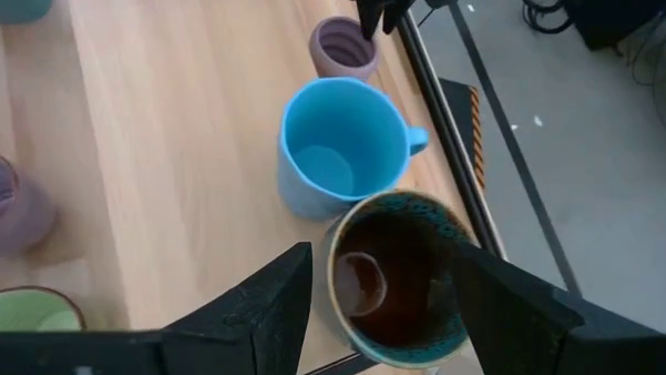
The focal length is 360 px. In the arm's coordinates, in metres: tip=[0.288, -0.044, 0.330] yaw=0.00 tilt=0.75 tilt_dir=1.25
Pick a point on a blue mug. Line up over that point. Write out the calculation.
Blue mug: at (348, 141)
Spot straight below the gripper: (325, 283)
Gap right in the picture ~ 0.033 m
Gap up in the picture ~ 0.125 m
Picture right, in the arm's axes = (cos(yaw), sin(yaw)) = (cos(0.00), sin(0.00)) = (1.000, 0.000)
Picture up, in the arm's axes = (-sin(yaw), cos(yaw)) = (0.000, 1.000)
Move = gap right * picture right + gap up * picture up = 0.033 * (1.000, 0.000) + 0.125 * (0.000, 1.000) = (0.033, 0.125) m
Goal = tip + move = (0.288, -0.044) + (0.033, 0.125) = (0.321, 0.081) m
Distance to move = sqrt(0.033**2 + 0.125**2) = 0.129 m
Lined up before the move (within 0.02 m)? 0.129 >= 0.02, so no
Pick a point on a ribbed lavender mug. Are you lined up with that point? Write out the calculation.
Ribbed lavender mug: at (348, 52)
Spot straight below the gripper: (325, 283)
Gap right in the picture ~ 0.059 m
Gap up in the picture ~ 0.306 m
Picture right, in the arm's axes = (cos(yaw), sin(yaw)) = (cos(0.00), sin(0.00)) = (1.000, 0.000)
Picture up, in the arm's axes = (-sin(yaw), cos(yaw)) = (0.000, 1.000)
Move = gap right * picture right + gap up * picture up = 0.059 * (1.000, 0.000) + 0.306 * (0.000, 1.000) = (0.059, 0.306) m
Goal = tip + move = (0.288, -0.044) + (0.059, 0.306) = (0.347, 0.262) m
Distance to move = sqrt(0.059**2 + 0.306**2) = 0.312 m
Lined up (within 0.02 m)? 0.312 >= 0.02, so no
